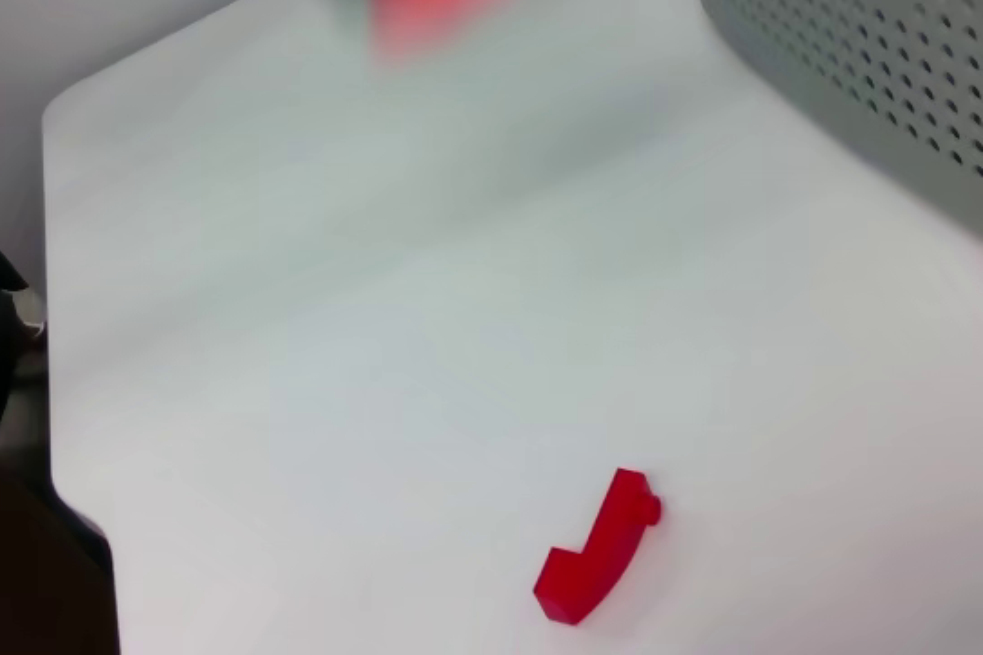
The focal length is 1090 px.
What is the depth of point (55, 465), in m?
0.467
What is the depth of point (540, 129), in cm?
50.9
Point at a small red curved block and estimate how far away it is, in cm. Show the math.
Location: (574, 583)
Edge pixels: (545, 614), (649, 487)
Size in the image = sqrt((649 - 545)^2 + (614 - 487)^2) = 164 px
Physical size: about 5.0 cm
Depth = focal length * physical size / size in the image = 1090 * 5.0 / 164 = 33.2 cm
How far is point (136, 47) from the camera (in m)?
0.776
